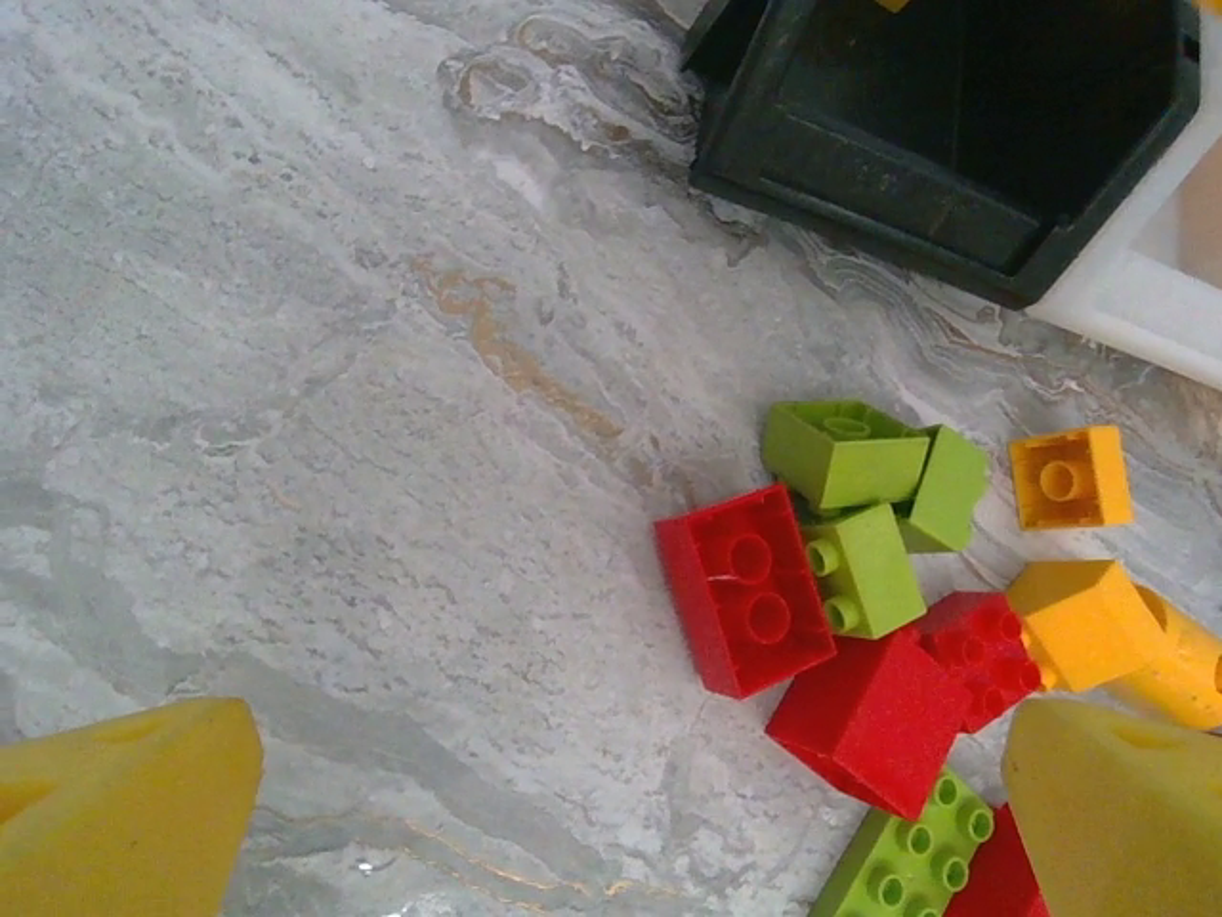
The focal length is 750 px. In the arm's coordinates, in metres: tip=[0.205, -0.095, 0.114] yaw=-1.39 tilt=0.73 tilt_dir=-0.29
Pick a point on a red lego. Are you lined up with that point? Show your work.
Red lego: at (736, 562)
Where the gripper would land, going straight down: (475, 672)
Error right in the image ~ 0.064 m
Error up in the image ~ 0.028 m
Image right, in the arm's axes = (cos(yaw), sin(yaw)) = (cos(-1.39), sin(-1.39)) = (0.180, -0.984)
Image up, in the arm's axes = (-sin(yaw), cos(yaw)) = (0.984, 0.180)
Move = error right * image right + error up * image up = 0.064 * (0.180, -0.984) + 0.028 * (0.984, 0.180) = (0.039, -0.058) m
Goal = tip + move = (0.205, -0.095) + (0.039, -0.058) = (0.244, -0.153) m
Length of the move = sqrt(0.039**2 + (-0.058)**2) = 0.070 m
Lined up (within 0.02 m)? 0.070 >= 0.02, so no
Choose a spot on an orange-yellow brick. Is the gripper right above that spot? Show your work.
Orange-yellow brick: at (1093, 631)
Where the gripper would land, going straight down: (475, 672)
Error right in the image ~ 0.184 m
Error up in the image ~ 0.008 m
Image right, in the arm's axes = (cos(yaw), sin(yaw)) = (cos(-1.39), sin(-1.39)) = (0.180, -0.984)
Image up, in the arm's axes = (-sin(yaw), cos(yaw)) = (0.984, 0.180)
Move = error right * image right + error up * image up = 0.184 * (0.180, -0.984) + 0.008 * (0.984, 0.180) = (0.041, -0.180) m
Goal = tip + move = (0.205, -0.095) + (0.041, -0.180) = (0.246, -0.275) m
Length of the move = sqrt(0.041**2 + (-0.180)**2) = 0.185 m
Lined up (within 0.02 m)? 0.185 >= 0.02, so no
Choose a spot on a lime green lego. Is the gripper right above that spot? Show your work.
Lime green lego: at (842, 453)
Where the gripper would land, going straight down: (475, 672)
Error right in the image ~ 0.086 m
Error up in the image ~ 0.055 m
Image right, in the arm's axes = (cos(yaw), sin(yaw)) = (cos(-1.39), sin(-1.39)) = (0.180, -0.984)
Image up, in the arm's axes = (-sin(yaw), cos(yaw)) = (0.984, 0.180)
Move = error right * image right + error up * image up = 0.086 * (0.180, -0.984) + 0.055 * (0.984, 0.180) = (0.070, -0.075) m
Goal = tip + move = (0.205, -0.095) + (0.070, -0.075) = (0.275, -0.170) m
Length of the move = sqrt(0.070**2 + (-0.075)**2) = 0.103 m
Lined up (within 0.02 m)? 0.103 >= 0.02, so no
